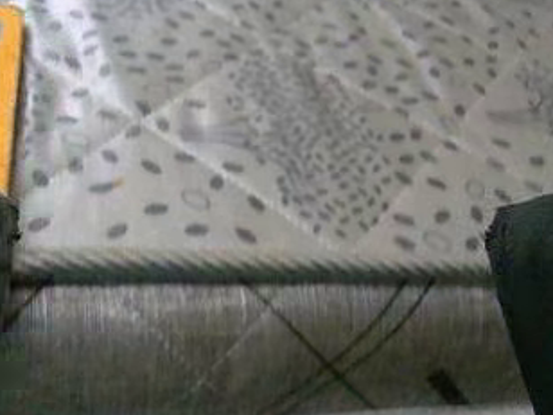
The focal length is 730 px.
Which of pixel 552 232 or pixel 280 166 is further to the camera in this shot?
pixel 280 166

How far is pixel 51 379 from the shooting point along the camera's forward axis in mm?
235

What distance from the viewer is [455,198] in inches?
12.30

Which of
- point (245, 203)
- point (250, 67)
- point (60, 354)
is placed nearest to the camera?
point (60, 354)

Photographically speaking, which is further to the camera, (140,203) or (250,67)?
(250,67)

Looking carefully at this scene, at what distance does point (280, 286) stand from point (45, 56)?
0.475 ft

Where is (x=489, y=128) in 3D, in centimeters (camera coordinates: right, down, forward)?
(9.9, -3.7, 35.5)

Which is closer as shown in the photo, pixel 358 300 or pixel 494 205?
pixel 358 300

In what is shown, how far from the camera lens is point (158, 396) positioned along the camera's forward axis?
25.1cm

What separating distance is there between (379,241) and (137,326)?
9.9cm

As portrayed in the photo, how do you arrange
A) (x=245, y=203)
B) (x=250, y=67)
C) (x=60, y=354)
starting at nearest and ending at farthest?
(x=60, y=354)
(x=245, y=203)
(x=250, y=67)

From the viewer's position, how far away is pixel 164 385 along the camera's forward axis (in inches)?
9.83

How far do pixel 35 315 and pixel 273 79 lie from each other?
0.529 feet

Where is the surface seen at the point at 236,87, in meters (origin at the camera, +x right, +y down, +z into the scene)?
(-0.018, -0.054, 0.324)

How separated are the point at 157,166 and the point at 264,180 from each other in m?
0.04

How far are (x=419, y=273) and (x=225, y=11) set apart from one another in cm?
17.1

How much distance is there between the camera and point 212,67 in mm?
331

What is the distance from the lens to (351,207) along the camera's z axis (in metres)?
0.29

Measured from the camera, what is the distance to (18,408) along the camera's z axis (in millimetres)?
236

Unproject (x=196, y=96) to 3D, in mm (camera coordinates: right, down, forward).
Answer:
(-35, -48, 313)

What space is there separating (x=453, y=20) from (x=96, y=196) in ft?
0.83

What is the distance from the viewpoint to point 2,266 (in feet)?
0.31

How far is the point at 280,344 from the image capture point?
0.26 metres
